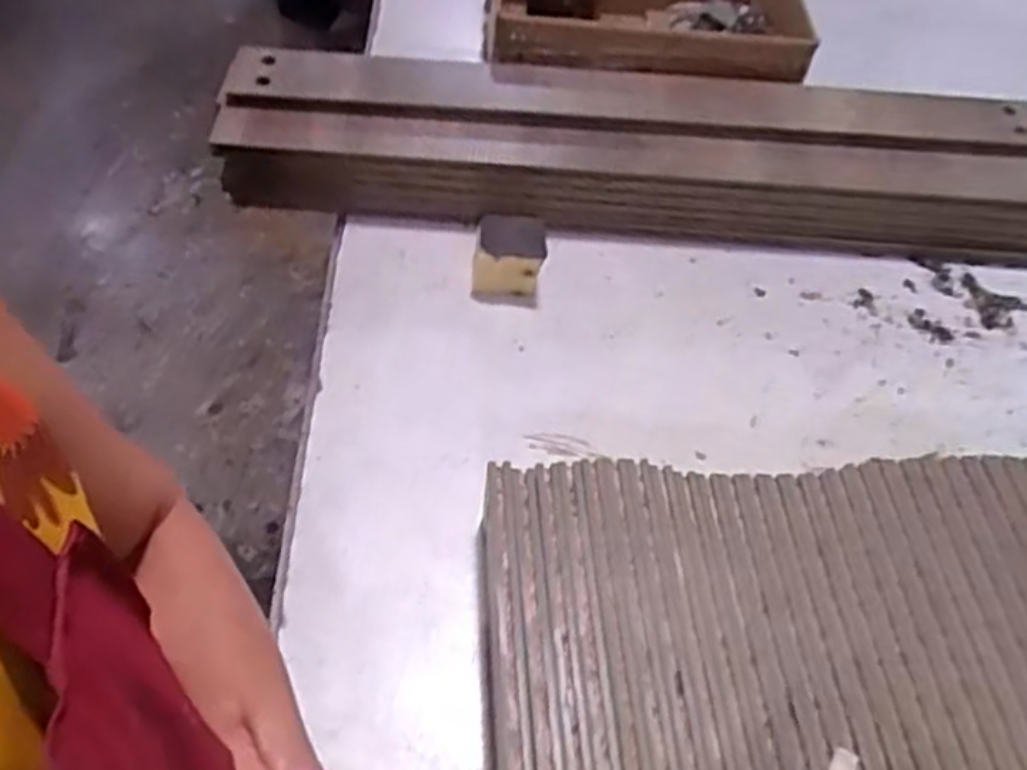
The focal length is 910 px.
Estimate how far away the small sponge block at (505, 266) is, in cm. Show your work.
Endpoints: (509, 216), (509, 303)
True span: about 7.6 cm
Span in pixels = 303 - 216 = 87 px
Distance = focal length * true span / span in pixels = 910 * 7.6 / 87 = 79.5 cm
